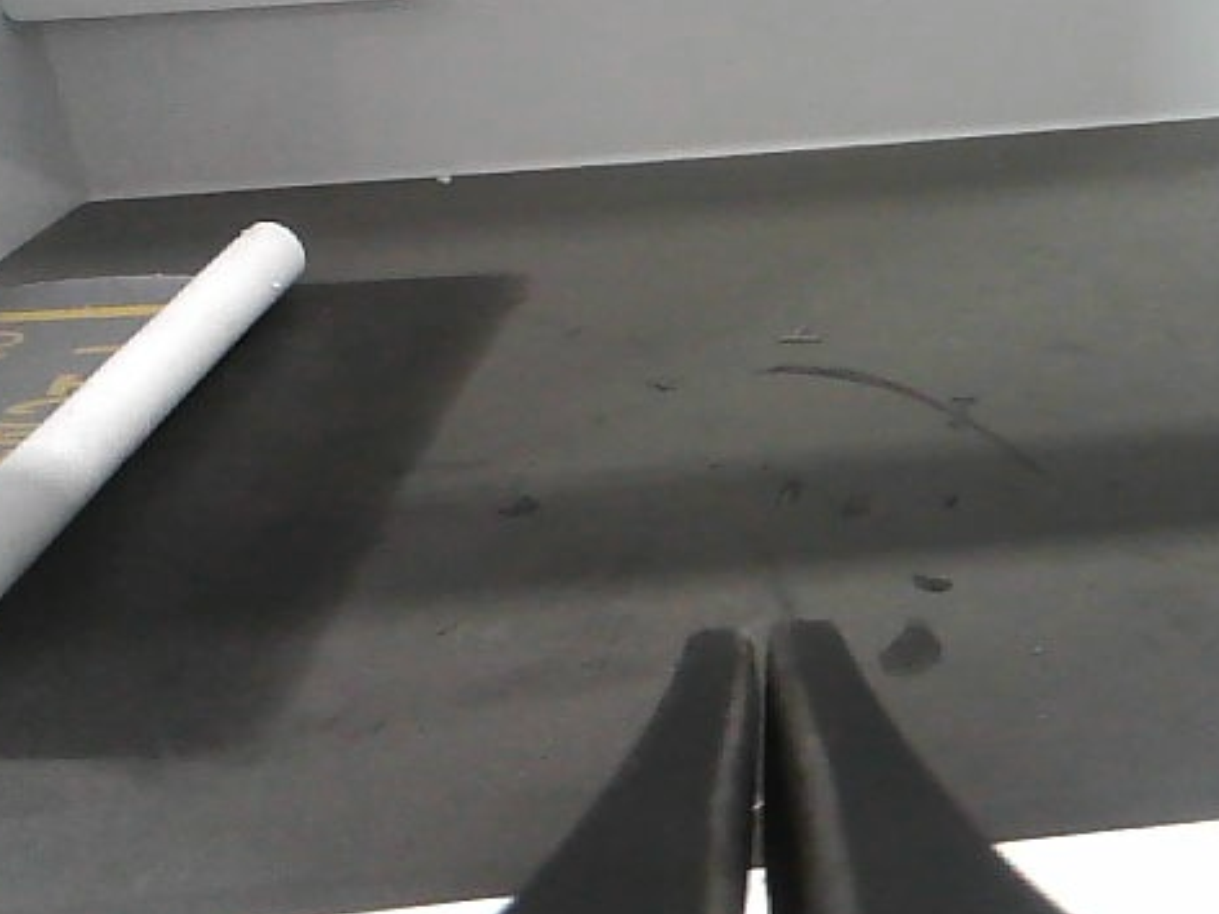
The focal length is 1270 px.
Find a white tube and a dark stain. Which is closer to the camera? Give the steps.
White tube: at (45, 481), depth ≈ 47.2 cm
Dark stain: at (910, 654), depth ≈ 39.3 cm
Comparison: 39.3 < 47.2
Closer to the camera: dark stain
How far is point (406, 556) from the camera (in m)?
0.465
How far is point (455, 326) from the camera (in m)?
0.679
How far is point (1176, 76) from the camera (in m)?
0.989
